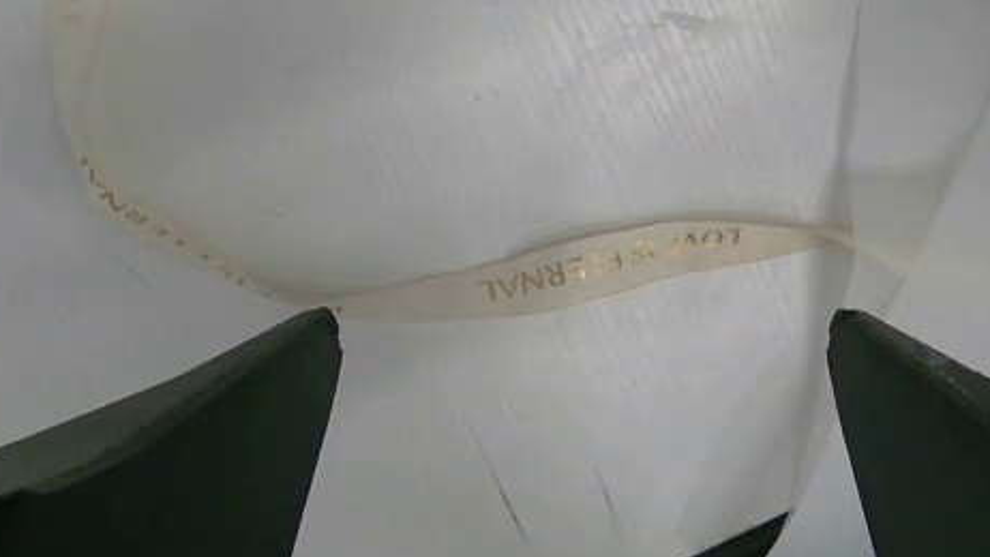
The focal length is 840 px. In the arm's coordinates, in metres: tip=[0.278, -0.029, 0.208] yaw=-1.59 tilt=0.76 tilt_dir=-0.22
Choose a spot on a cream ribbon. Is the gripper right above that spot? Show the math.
Cream ribbon: pixel (588, 268)
Where the gripper would land: (496, 207)
Offset right in the picture ≈ 0.038 m
Offset up in the picture ≈ -0.026 m
Picture right, in the arm's axes = (cos(yaw), sin(yaw)) = (cos(-1.59), sin(-1.59)) = (-0.019, -1.000)
Picture up, in the arm's axes = (-sin(yaw), cos(yaw)) = (1.000, -0.019)
Move = offset right × picture right + offset up × picture up = 0.038 × (-0.019, -1.000) + (-0.026) × (1.000, -0.019) = (-0.027, -0.038) m
Target = tip + move = (0.278, -0.029) + (-0.027, -0.038) = (0.251, -0.067) m
Distance to move = √((-0.027)² + (-0.038)²) = 0.047 m
Lined up (within 0.02 m)? 0.047 ≥ 0.02, so no
